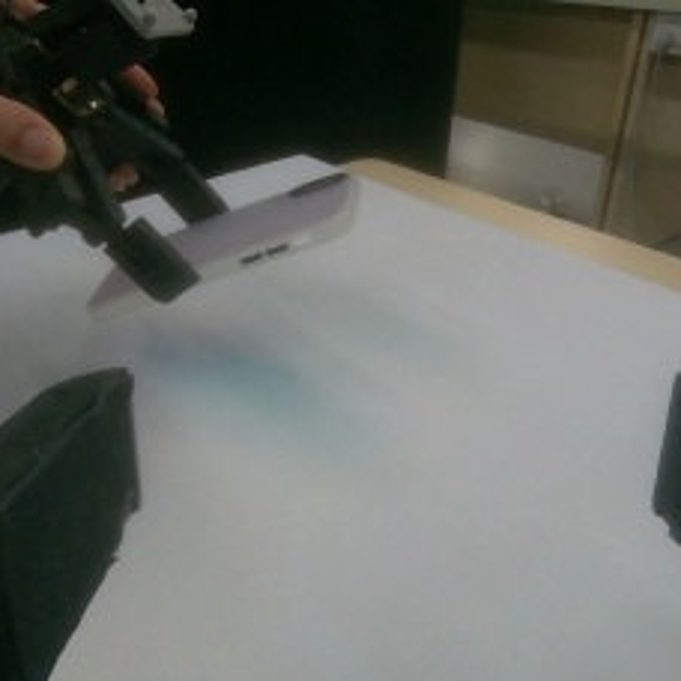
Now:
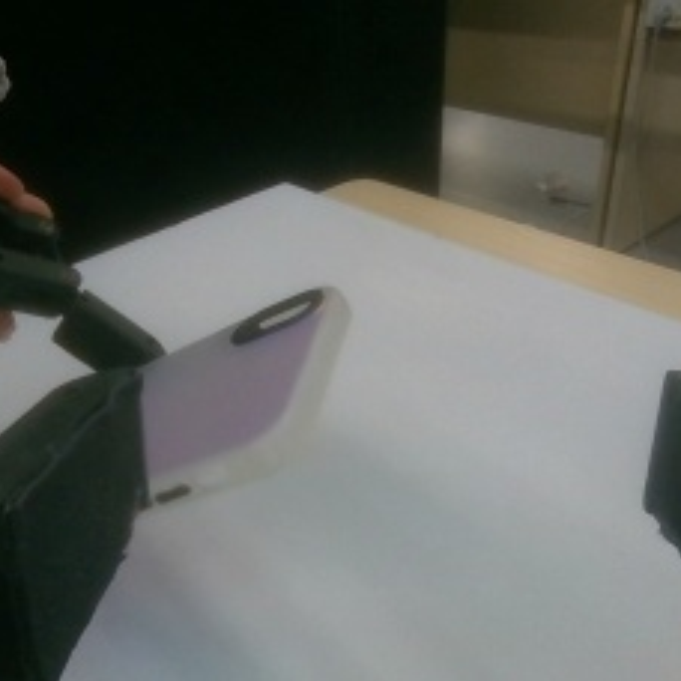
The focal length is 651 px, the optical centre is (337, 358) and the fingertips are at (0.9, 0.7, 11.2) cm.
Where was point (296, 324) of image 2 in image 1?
[332, 187]
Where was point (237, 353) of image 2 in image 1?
[294, 202]
